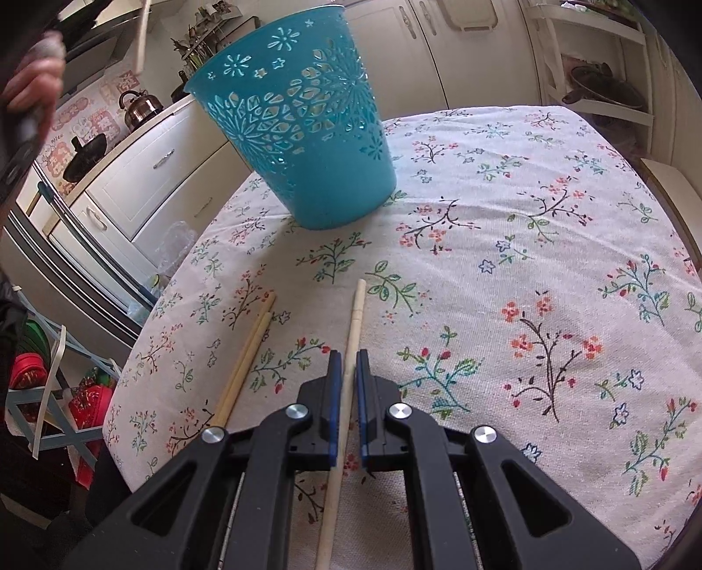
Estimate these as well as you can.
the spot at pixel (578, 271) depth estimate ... 0.105 m
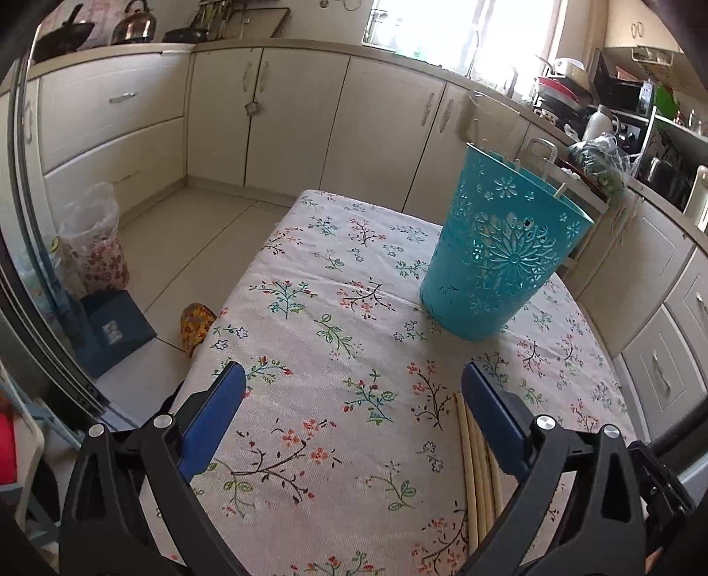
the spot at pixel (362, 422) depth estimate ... 0.165 m
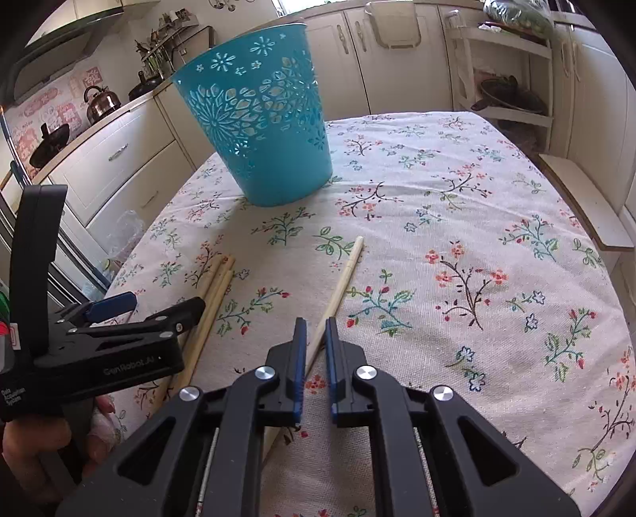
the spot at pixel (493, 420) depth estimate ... 0.071 m
